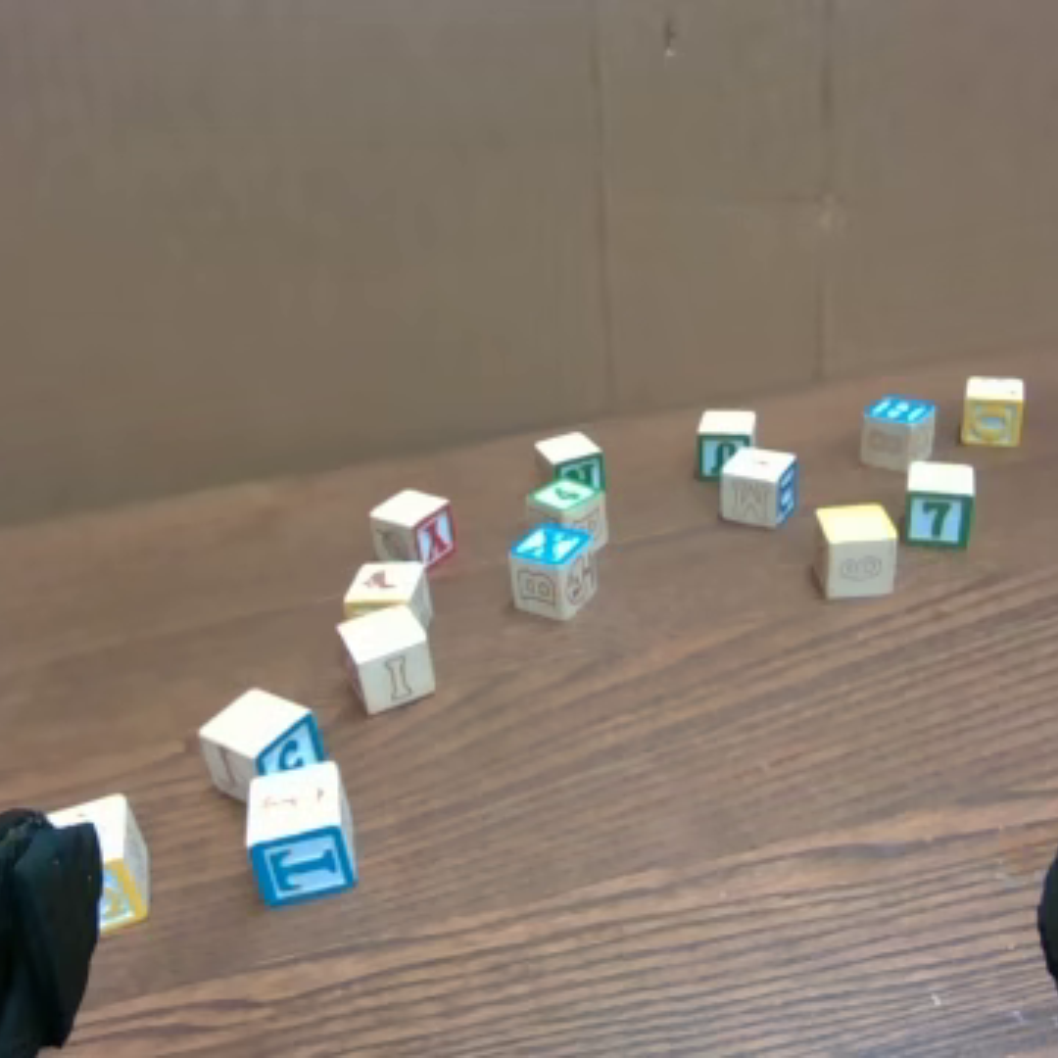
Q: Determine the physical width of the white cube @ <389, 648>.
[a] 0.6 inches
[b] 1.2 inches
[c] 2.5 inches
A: [b]
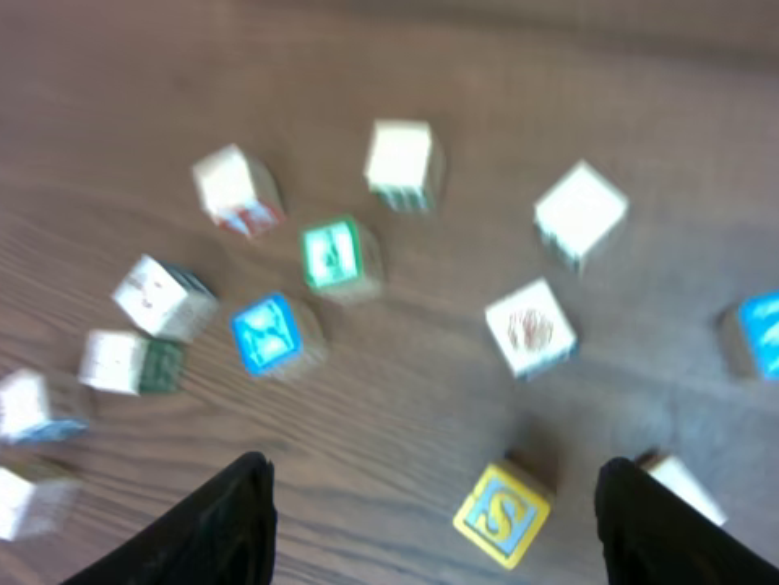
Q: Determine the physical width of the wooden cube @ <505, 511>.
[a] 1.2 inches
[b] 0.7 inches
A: [a]
